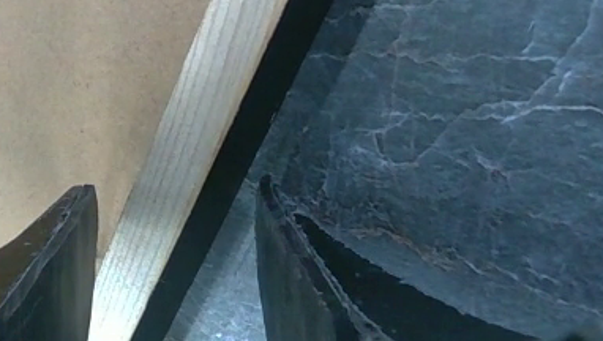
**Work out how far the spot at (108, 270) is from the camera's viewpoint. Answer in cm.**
approximately 16.1cm

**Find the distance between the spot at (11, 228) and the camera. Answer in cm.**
approximately 18.6cm

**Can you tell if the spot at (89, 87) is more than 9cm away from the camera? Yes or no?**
yes

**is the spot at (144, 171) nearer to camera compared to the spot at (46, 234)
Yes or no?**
no

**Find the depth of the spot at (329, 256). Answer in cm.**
approximately 10.3cm

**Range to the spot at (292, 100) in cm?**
approximately 14.6cm

